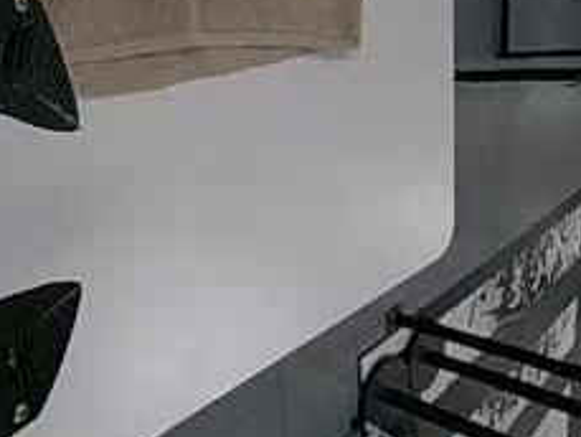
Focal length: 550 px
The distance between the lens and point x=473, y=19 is 2432 mm.
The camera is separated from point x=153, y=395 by 401 mm.
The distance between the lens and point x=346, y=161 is 531 mm.
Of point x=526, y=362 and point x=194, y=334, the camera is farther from point x=526, y=362.
